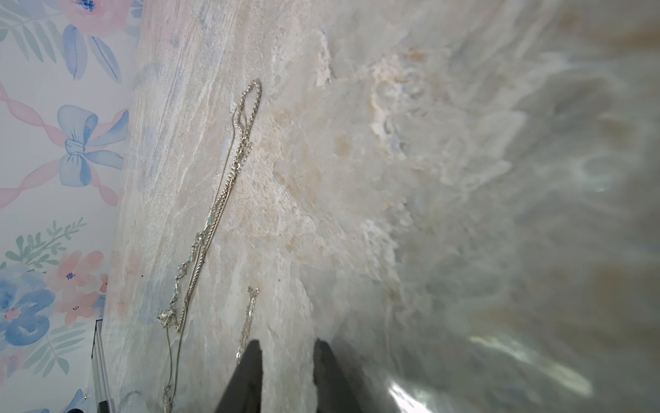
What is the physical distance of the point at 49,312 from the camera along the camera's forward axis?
46.3cm

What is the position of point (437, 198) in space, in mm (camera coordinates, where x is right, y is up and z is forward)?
(29, 2, 81)

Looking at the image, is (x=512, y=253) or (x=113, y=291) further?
(x=113, y=291)

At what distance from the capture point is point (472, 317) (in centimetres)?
7.3

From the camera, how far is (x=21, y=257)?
0.423 metres

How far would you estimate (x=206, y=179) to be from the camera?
18.9cm

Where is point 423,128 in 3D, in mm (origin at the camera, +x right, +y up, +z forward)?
(27, 22, 85)

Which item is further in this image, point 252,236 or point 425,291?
point 252,236

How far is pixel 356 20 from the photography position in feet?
0.346

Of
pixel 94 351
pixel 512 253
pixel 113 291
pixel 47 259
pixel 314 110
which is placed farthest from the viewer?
pixel 94 351

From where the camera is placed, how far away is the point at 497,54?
7.4 cm

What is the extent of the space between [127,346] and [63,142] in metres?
0.401

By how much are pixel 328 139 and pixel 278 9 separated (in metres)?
0.085

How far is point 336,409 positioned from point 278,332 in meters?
0.061

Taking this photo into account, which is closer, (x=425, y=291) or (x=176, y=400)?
(x=425, y=291)

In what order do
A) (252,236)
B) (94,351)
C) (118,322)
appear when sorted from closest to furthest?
(252,236), (118,322), (94,351)

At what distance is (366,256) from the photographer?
0.309 feet

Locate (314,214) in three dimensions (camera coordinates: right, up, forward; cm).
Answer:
(-0.7, -0.3, 11.2)

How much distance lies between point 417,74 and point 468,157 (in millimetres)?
29

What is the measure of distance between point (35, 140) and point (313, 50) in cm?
60.5

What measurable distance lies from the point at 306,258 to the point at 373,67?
0.072 meters

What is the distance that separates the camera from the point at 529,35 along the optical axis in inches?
2.76

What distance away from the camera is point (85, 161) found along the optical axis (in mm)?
477
